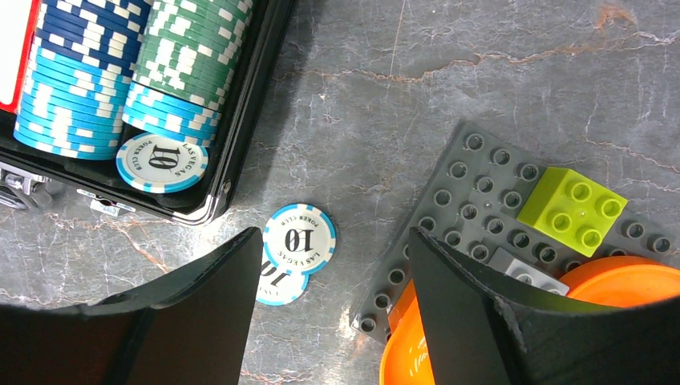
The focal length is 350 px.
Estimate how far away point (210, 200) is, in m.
0.158
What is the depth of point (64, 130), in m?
0.145
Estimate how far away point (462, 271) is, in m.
0.093
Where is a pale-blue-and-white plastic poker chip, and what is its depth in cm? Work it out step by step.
Position in the image: (281, 286)
Opposite edges: (266, 304), (284, 271)
Size in the image = √((284 - 266)² + (304 - 271)²) = 38 px
Actual size ≈ 2.3 cm
Distance = focal length · actual size / size in the image = 350 · 2.3 / 38 = 21.2 cm
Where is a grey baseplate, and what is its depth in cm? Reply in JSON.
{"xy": [487, 174], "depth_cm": 17.9}
